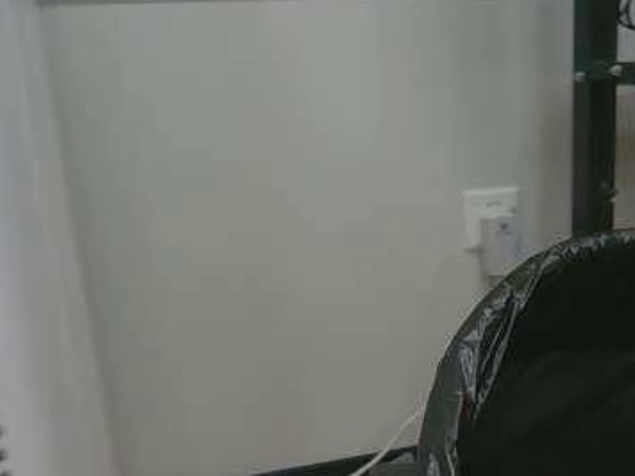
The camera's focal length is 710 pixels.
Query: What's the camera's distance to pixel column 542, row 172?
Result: Depth: 40.1 inches.
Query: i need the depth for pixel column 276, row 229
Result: 37.8 inches from the camera.
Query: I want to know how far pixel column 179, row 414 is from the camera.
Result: 38.2 inches, roughly.
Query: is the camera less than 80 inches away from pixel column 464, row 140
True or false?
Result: true
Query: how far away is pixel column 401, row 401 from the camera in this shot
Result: Estimated at 40.4 inches.
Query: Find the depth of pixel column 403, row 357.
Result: Looks like 40.1 inches.
